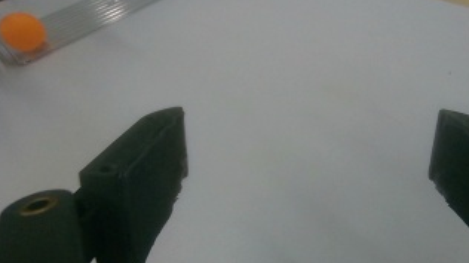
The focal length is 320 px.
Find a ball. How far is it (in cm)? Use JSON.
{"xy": [21, 30], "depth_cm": 32.4}
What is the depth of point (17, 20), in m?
0.317
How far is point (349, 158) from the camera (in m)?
0.225
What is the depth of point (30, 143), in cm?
25.9
